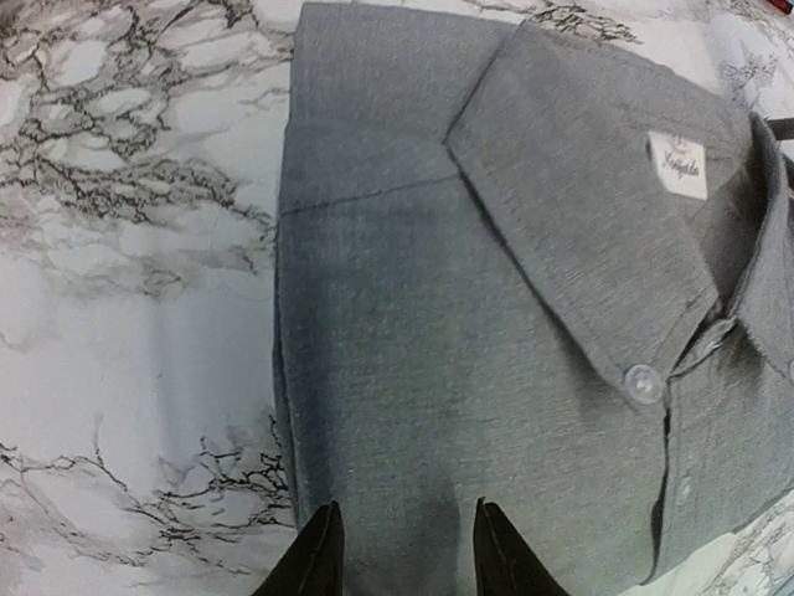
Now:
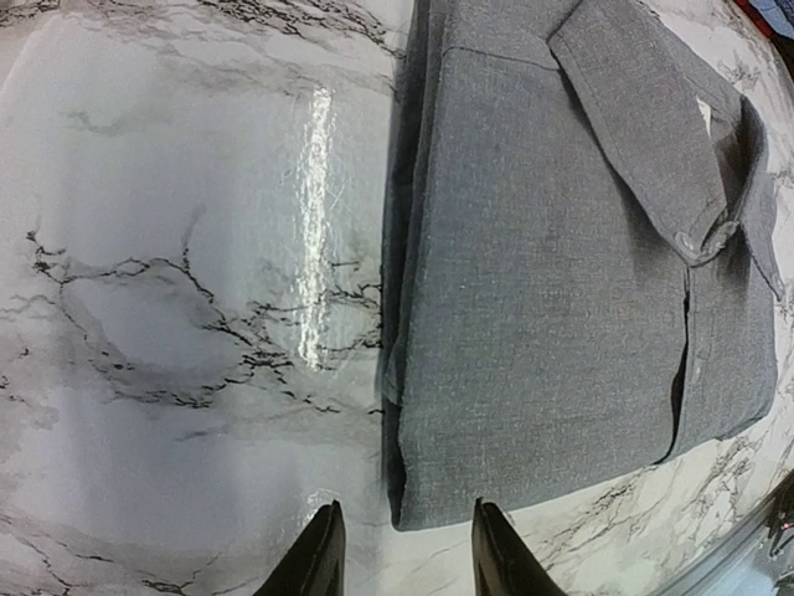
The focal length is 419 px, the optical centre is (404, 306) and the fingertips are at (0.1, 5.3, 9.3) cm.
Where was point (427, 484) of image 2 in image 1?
out of view
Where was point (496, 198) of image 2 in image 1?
[381, 370]
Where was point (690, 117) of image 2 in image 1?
[650, 199]
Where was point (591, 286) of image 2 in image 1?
[513, 445]
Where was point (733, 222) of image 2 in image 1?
[727, 320]
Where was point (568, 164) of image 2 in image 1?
[478, 303]
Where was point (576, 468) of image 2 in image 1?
out of view
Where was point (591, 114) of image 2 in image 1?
[505, 230]
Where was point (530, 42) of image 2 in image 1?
[411, 153]
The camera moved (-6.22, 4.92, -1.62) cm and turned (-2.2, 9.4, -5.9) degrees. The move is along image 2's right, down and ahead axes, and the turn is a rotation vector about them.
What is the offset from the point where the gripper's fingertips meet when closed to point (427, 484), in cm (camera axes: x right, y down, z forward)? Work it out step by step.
Same point in image 1: out of view, so can't triangulate
Depth by eye ≈ 12.3 cm
Right of the camera ≈ 0.7 cm
Down from the camera ≈ 5.6 cm
From the fingertips = (right, down, depth) - fingertips = (0.7, 5.6, 12.3) - (0.1, 5.3, 9.3) = (0.6, 0.3, 3.0) cm
Between the fingers? no
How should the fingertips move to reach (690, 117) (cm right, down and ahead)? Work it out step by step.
Same point in image 1: (650, 199)
Lens distortion: too large to triangulate
Depth by eye ≈ 12.9 cm
Right of the camera ≈ 11.4 cm
Down from the camera ≈ -7.5 cm
From the fingertips = (right, down, depth) - fingertips = (11.4, -7.5, 12.9) - (0.1, 5.3, 9.3) = (11.3, -12.8, 3.6) cm
Between the fingers? no
